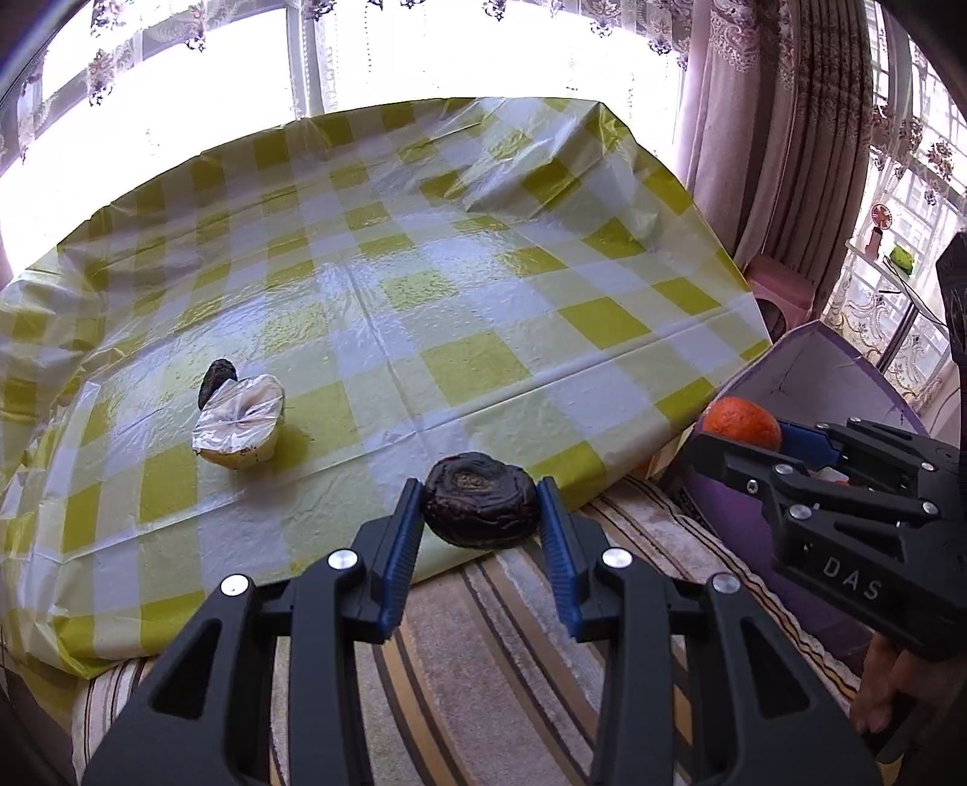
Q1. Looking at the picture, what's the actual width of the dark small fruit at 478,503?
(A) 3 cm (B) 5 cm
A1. (A)

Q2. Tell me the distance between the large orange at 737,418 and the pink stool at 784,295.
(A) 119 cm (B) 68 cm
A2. (A)

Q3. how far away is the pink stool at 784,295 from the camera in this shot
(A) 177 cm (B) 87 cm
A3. (B)

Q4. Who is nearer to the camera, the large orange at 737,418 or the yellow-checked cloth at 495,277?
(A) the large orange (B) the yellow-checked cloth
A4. (A)

